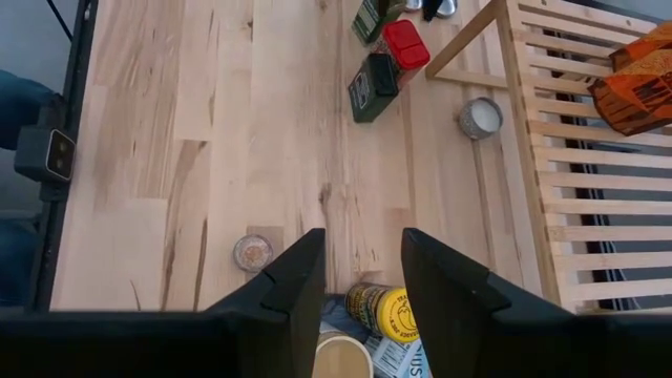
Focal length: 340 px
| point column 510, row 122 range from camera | 565 millimeters |
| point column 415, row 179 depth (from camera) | 485 millimeters |
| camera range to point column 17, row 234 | 556 millimeters |
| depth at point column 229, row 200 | 404 millimeters |
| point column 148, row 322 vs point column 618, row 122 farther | Point column 618, row 122 |
